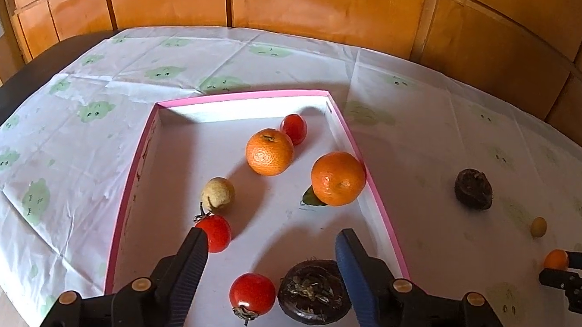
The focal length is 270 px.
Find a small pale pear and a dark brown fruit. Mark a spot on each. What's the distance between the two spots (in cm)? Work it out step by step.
Small pale pear: at (217, 192), depth ≈ 18.7 cm
Dark brown fruit: at (313, 292), depth ≈ 13.7 cm
Difference across the image ≈ 8.2 cm
Depth difference = 18.7 - 13.7 = 5.0 cm
Total distance = √(difference across the image² + depth difference²) = √(8.2² + 5.0²) = 9.6 cm
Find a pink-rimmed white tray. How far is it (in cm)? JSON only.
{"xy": [350, 137], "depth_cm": 22.2}
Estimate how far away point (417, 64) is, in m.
0.407
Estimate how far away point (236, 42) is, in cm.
42.3
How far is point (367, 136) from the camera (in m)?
0.269
